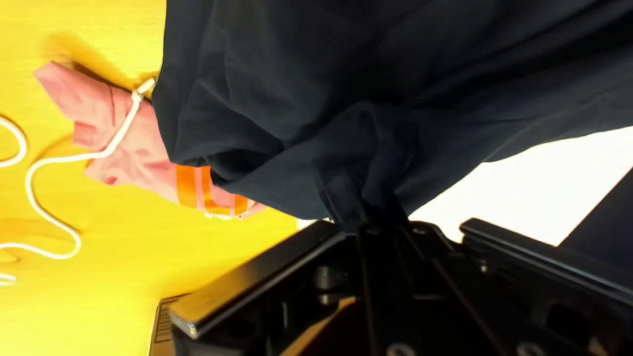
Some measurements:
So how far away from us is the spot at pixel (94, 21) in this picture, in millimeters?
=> 312
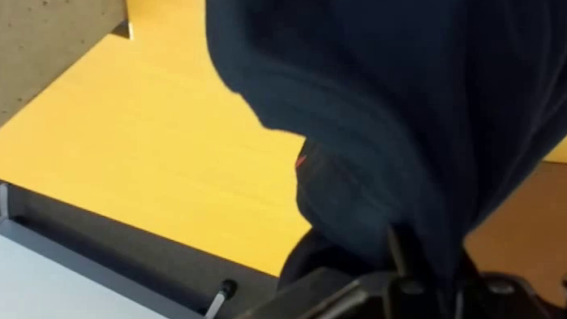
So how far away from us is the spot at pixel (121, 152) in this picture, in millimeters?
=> 1079
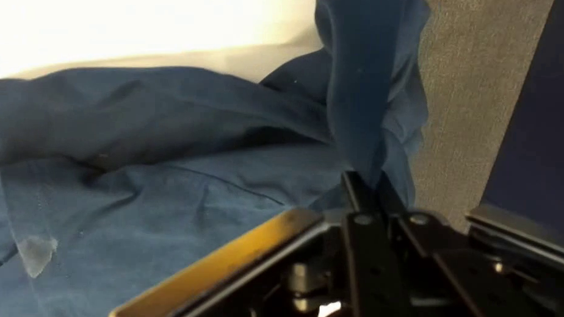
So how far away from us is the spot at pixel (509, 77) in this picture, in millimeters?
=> 1695
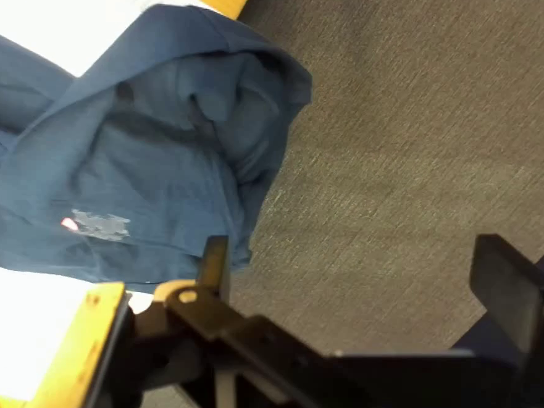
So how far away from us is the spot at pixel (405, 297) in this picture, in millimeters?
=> 1643
